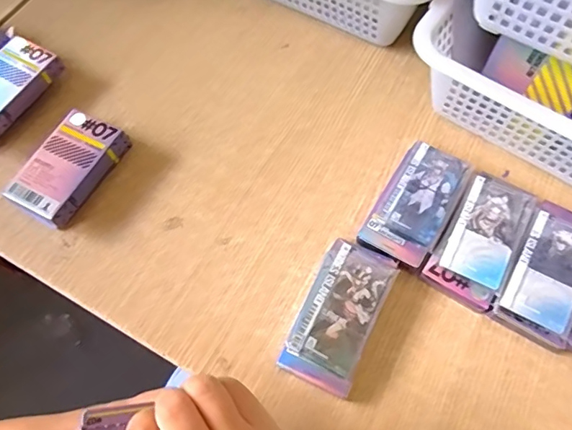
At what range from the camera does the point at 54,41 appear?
1.801 feet

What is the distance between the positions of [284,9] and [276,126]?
17.4 cm

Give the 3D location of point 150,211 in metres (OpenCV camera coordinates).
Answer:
(-0.136, -0.003, 0.455)

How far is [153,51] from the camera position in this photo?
1.804 feet

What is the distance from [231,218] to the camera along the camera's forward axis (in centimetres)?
44.9

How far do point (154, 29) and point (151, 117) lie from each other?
13.9 centimetres

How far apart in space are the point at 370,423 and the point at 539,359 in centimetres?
15.4

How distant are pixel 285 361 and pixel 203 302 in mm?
96

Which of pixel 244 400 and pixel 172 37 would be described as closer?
pixel 244 400

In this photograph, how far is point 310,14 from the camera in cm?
55.1

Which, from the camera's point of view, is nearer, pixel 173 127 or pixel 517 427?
pixel 517 427

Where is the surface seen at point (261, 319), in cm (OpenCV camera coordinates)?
(-2.2, 9.3, 40.7)

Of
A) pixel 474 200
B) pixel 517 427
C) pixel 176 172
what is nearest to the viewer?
pixel 517 427

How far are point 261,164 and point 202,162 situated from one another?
6.1cm

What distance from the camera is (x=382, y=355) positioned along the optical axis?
1.283ft

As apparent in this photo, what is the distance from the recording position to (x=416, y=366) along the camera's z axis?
1.267ft

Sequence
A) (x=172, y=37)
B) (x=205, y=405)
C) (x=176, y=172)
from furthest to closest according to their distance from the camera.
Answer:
(x=172, y=37) > (x=176, y=172) > (x=205, y=405)

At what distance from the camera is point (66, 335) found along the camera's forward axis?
3.753 ft

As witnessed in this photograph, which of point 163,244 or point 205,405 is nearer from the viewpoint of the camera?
point 205,405

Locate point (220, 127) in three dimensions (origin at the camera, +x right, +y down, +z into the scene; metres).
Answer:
(-0.072, -0.096, 0.498)

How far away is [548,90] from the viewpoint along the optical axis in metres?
0.421

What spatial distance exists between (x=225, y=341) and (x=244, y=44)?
1.154 ft

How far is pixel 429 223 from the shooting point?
40.8cm
